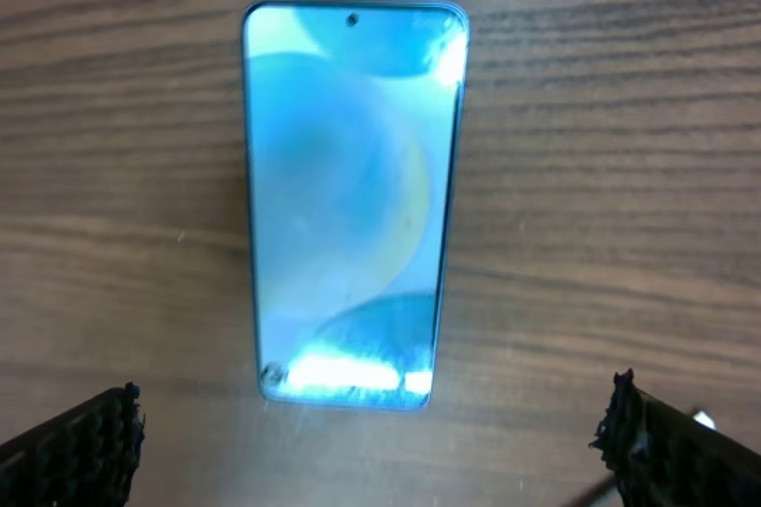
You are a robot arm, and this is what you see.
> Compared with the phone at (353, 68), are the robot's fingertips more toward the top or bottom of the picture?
bottom
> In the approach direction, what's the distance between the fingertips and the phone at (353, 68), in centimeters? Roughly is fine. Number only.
9
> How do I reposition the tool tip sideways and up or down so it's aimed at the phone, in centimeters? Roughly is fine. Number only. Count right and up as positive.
+0, +6
